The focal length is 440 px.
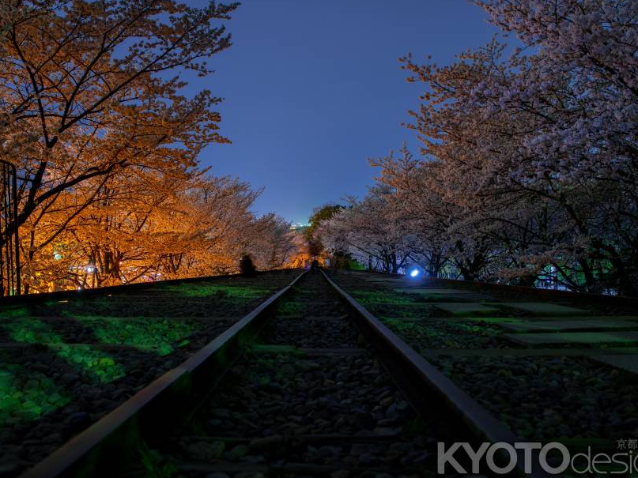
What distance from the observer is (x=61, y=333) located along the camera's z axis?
12.9 feet

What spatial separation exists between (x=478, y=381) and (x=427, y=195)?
13.6m

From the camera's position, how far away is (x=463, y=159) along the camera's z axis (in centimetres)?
1123

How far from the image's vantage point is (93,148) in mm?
8407

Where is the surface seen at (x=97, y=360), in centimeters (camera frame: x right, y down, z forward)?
(-146, 80, 285)

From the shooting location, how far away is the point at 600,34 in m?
6.20

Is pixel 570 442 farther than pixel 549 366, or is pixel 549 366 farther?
pixel 549 366

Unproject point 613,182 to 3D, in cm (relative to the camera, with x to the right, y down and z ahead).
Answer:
(544, -106, 843)

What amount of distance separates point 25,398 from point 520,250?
11.8m

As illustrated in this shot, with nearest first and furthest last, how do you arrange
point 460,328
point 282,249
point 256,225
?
1. point 460,328
2. point 256,225
3. point 282,249

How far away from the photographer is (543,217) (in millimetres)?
12498

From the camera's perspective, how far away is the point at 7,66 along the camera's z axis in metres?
7.86

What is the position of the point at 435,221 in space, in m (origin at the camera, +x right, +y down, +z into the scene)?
(3.92, -0.59, 15.16)

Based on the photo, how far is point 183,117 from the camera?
9.01 meters

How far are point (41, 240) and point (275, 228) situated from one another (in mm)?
34774

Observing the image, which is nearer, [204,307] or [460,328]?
[460,328]

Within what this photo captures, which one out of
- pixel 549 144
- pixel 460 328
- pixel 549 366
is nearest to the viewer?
pixel 549 366

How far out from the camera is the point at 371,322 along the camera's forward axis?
4.08 m

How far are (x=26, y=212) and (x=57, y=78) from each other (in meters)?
3.00

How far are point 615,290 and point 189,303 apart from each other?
1002 centimetres

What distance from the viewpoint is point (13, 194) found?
6.88 meters

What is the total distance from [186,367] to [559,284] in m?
13.8

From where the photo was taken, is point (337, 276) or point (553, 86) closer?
point (553, 86)
